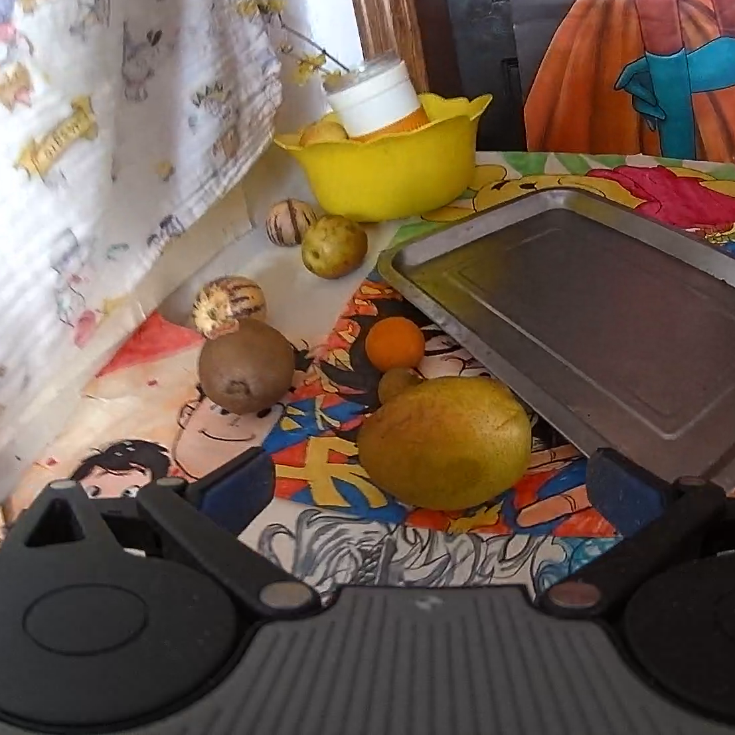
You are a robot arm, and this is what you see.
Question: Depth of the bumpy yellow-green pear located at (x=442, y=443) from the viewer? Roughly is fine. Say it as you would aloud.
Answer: seven inches

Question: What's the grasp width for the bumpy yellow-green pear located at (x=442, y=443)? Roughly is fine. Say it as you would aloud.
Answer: three inches

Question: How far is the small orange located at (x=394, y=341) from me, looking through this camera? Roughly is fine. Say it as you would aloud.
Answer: eleven inches

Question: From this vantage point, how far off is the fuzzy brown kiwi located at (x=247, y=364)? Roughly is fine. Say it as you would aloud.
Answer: ten inches

